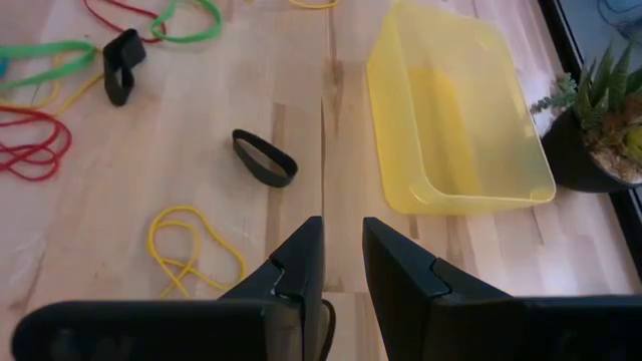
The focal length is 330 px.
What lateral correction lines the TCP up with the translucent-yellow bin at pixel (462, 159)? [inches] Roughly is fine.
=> right: 5
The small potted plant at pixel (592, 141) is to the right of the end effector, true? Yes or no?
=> yes
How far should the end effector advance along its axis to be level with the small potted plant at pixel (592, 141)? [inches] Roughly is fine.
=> 8
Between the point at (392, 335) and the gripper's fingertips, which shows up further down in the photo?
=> the point at (392, 335)
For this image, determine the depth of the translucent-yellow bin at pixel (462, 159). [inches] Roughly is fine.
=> 13
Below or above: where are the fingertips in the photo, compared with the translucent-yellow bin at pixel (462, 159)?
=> below
